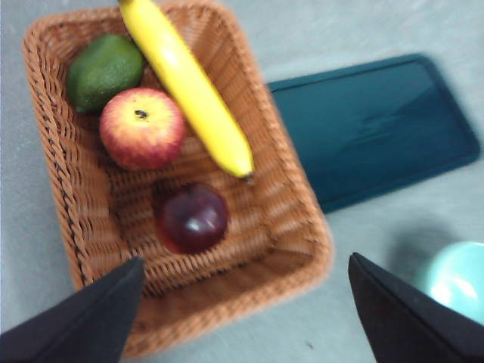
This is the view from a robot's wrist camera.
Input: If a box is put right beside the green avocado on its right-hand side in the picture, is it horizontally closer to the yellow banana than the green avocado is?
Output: Yes.
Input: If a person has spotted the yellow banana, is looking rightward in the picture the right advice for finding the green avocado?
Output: No.
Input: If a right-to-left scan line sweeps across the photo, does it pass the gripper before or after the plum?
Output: Before.
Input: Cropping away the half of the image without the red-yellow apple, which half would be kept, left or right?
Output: Left.
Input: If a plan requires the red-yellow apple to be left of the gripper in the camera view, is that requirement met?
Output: Yes.
